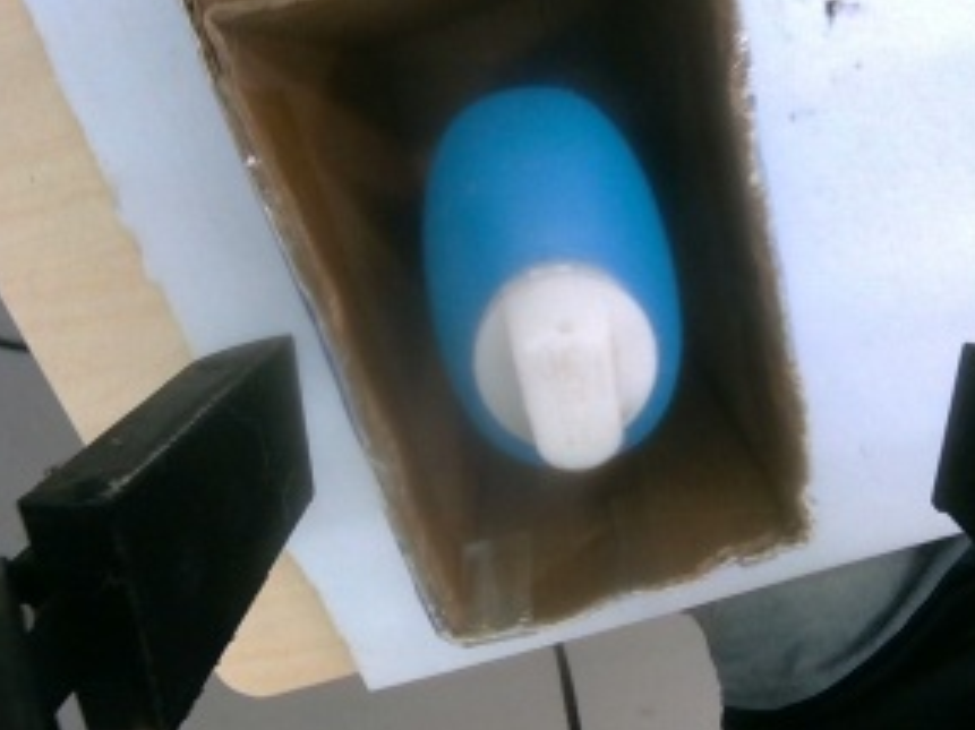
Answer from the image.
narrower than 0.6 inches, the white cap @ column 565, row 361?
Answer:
no
